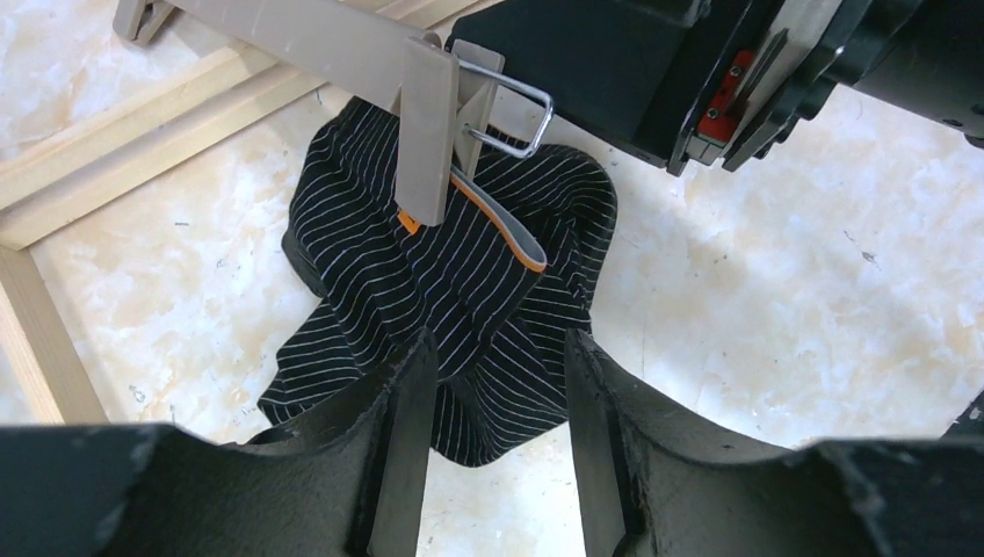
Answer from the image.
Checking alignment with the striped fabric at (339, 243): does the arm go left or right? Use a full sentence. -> Aligning the TCP with the striped fabric at (339, 243) requires a shift to the left.
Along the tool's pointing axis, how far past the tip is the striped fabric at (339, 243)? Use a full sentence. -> Along the gripper's pointing direction, the striped fabric at (339, 243) lies ahead of the fingertips by 0.04 m.
